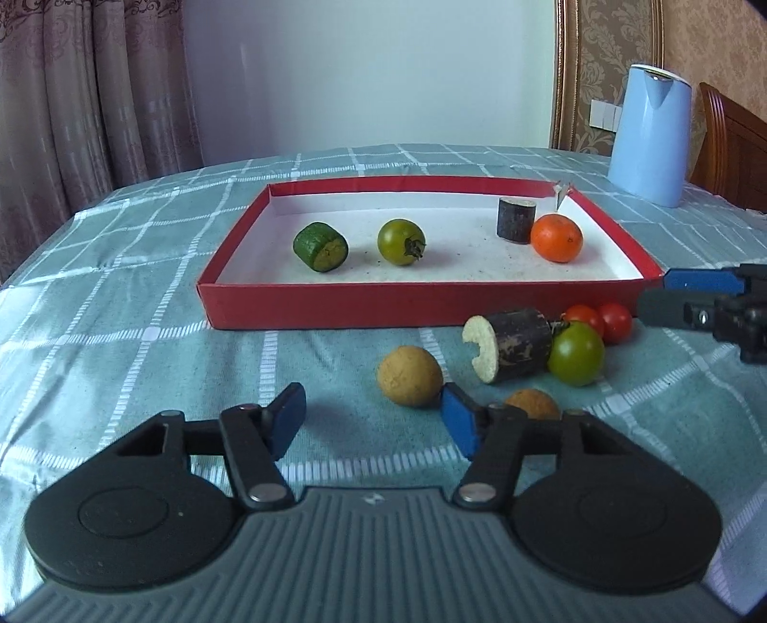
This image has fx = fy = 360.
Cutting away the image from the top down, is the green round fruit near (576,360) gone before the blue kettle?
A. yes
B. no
B.
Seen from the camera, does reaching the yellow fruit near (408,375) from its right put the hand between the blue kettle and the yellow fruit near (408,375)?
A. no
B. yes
B.
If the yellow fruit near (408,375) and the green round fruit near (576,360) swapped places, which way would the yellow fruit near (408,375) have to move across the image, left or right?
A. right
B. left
A.
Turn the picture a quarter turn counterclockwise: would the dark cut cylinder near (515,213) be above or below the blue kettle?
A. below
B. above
A.
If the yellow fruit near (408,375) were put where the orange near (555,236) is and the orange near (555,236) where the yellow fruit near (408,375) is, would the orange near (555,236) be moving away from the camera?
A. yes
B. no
B.
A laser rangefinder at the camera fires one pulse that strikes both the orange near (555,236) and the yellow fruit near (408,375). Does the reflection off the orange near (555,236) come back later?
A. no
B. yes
B.
